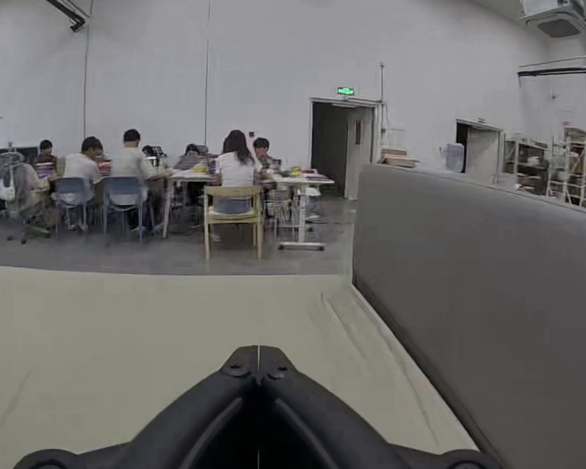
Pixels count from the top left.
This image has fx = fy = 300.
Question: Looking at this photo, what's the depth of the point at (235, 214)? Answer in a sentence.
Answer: The picture puts the point at (235, 214) at a depth of 2.89 m.

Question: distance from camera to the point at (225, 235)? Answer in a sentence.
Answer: Relative to the camera, the point at (225, 235) sits at a depth of 3.78 m.

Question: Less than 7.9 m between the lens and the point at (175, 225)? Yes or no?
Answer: yes

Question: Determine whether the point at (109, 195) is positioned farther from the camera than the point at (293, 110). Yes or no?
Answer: no

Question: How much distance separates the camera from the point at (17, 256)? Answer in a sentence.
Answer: The point at (17, 256) has a depth from the camera of 2.38 m.

